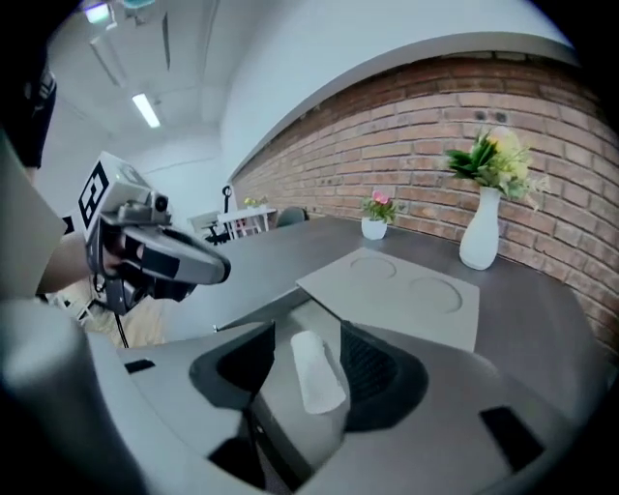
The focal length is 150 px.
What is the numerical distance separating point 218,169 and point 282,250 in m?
3.757

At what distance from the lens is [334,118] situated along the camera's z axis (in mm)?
628

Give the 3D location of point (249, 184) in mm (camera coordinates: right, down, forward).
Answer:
(-962, -1017, 2103)

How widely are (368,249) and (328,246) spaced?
0.180 metres

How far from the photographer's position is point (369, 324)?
14.5 cm

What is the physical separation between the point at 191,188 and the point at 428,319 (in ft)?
13.739

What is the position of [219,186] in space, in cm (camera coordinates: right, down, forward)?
(-220.6, -151.8, 306.4)

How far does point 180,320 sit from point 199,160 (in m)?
4.011

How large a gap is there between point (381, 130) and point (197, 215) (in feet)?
12.900

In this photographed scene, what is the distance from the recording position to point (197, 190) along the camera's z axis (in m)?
2.838

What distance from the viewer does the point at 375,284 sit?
205 millimetres

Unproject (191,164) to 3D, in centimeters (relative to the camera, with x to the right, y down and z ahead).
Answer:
(-275.9, -194.5, 256.4)

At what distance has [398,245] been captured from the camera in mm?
432

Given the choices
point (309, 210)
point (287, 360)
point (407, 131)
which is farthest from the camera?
point (309, 210)

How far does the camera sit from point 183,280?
0.102 m

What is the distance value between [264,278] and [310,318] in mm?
167

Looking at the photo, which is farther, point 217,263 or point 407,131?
point 407,131

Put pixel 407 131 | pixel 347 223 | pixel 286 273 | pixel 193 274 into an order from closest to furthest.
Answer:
pixel 193 274
pixel 286 273
pixel 407 131
pixel 347 223

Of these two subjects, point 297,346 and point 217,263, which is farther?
point 297,346

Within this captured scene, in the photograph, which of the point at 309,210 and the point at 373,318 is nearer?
the point at 373,318

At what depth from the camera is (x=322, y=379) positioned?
0.400 ft

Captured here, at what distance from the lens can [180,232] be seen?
0.134 meters

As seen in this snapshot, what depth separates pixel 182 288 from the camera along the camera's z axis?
129 millimetres
